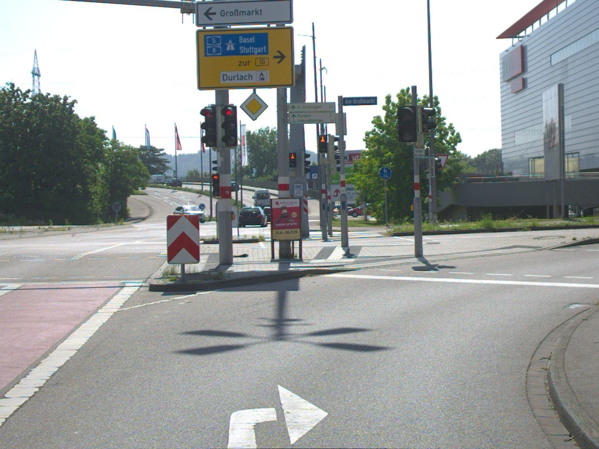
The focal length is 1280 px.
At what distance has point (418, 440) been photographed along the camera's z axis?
8.23m

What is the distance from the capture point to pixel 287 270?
23520 mm

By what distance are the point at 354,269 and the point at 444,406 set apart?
14496mm

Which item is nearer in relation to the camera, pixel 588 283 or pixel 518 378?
pixel 518 378

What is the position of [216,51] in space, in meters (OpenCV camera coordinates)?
(-1.67, -3.44, 25.64)

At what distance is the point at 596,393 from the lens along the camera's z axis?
9333mm

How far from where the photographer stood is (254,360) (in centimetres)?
1205

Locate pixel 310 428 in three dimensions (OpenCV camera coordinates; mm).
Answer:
(75, 1363, 8640)

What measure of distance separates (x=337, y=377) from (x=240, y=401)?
145 centimetres

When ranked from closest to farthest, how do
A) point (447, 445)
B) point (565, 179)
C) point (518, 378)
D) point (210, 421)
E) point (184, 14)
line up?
point (447, 445)
point (210, 421)
point (518, 378)
point (184, 14)
point (565, 179)

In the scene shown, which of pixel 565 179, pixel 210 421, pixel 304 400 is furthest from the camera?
pixel 565 179

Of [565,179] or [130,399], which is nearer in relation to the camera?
[130,399]

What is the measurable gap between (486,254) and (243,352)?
15.1 metres

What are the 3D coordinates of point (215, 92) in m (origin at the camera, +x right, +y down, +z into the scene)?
(-1.70, -2.63, 25.81)

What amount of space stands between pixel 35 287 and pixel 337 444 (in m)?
14.1

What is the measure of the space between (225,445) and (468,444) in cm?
154

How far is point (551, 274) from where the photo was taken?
71.5 feet

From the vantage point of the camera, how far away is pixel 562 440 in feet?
27.2

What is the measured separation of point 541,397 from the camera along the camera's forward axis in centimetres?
983

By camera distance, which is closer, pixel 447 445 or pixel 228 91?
pixel 447 445

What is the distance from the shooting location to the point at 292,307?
1710 centimetres

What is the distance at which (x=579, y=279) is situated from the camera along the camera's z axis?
20883 mm

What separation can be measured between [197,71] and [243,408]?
16.7 m
